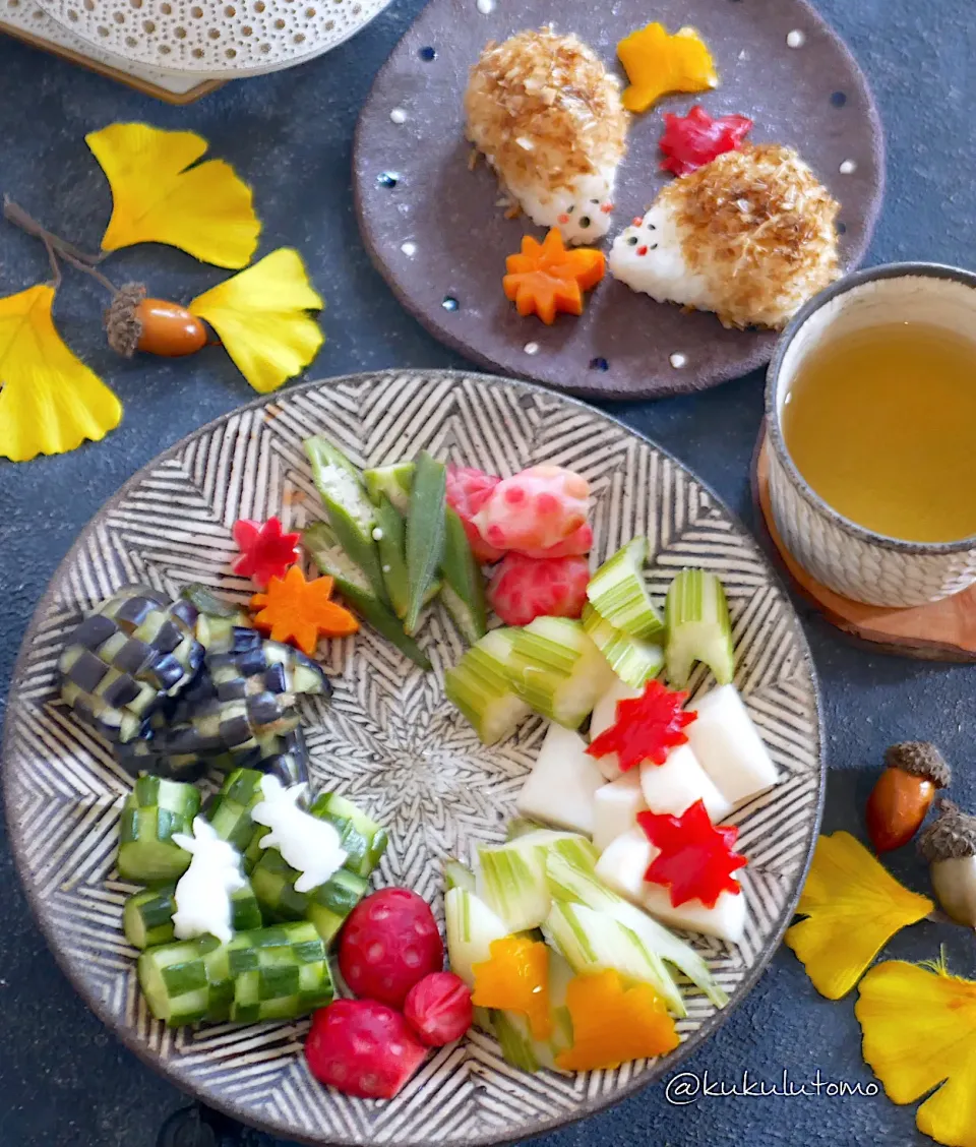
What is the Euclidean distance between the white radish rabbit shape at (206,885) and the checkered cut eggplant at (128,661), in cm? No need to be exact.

7 centimeters

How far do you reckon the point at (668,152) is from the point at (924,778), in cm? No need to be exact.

23 centimeters

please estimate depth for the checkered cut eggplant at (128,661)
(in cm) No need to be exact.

52 centimeters

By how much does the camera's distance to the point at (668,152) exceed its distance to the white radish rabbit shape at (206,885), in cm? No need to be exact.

11 centimeters

